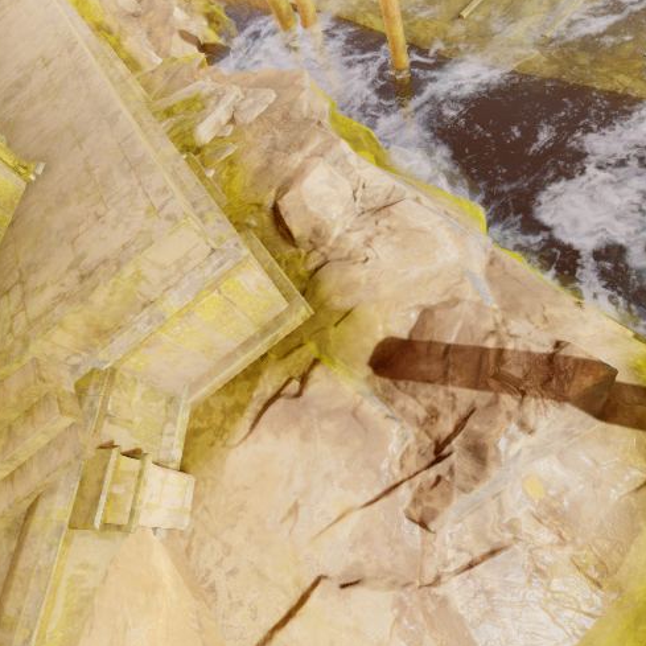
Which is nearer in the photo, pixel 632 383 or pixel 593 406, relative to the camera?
pixel 593 406

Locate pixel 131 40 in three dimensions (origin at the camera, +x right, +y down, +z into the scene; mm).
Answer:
(-4396, -6415, 10042)

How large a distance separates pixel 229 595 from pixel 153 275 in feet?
8.99

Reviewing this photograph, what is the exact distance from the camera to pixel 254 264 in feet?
12.3

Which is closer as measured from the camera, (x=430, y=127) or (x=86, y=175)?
(x=86, y=175)

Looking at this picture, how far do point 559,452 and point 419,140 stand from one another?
6.47 meters

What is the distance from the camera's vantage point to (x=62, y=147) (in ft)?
15.6

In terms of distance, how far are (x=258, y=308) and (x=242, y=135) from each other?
3333mm

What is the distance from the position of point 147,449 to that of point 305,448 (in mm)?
1487

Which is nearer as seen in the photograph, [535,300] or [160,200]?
[160,200]

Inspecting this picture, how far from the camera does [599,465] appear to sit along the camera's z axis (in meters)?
3.32

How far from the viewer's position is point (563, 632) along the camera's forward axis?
9.64 ft

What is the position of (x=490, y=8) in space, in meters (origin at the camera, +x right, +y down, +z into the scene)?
(2.81, -5.27, 7.66)

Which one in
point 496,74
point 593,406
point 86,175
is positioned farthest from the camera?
point 496,74

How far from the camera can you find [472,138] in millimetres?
7696

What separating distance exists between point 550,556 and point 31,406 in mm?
4197

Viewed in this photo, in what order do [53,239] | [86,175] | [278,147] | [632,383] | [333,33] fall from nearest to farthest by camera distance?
[632,383] → [53,239] → [86,175] → [278,147] → [333,33]

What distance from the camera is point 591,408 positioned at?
3.37 m

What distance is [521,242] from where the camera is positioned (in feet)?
19.2

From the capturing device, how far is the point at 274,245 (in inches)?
197

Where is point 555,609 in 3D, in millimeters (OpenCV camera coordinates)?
(1698, 2103, 2997)

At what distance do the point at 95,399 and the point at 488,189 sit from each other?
6.44m

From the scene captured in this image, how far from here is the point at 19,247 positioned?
13.4 feet
